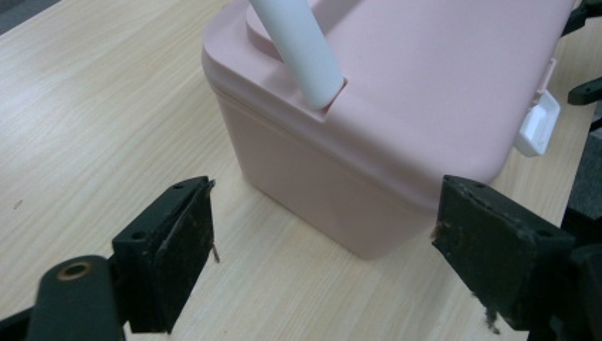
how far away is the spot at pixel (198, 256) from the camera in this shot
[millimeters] 87
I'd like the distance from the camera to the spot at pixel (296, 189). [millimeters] 220
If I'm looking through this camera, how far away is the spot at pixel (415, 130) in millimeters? 125
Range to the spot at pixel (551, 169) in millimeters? 295
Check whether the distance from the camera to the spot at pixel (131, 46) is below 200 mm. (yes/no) No.
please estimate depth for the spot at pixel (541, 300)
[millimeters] 64
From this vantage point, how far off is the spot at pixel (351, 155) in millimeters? 139
